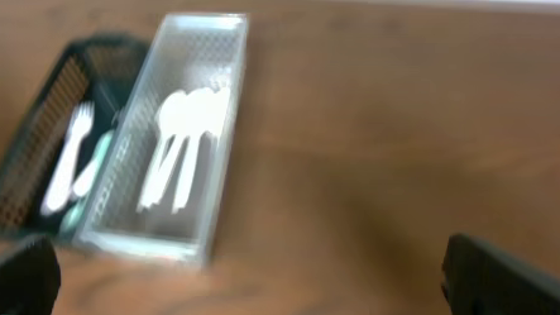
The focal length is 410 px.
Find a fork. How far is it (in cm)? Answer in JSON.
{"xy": [57, 195], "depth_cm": 51.3}
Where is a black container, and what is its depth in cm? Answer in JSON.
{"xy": [92, 75], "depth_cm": 61.1}
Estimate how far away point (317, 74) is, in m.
0.624
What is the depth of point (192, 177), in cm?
52.5
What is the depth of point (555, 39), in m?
0.628
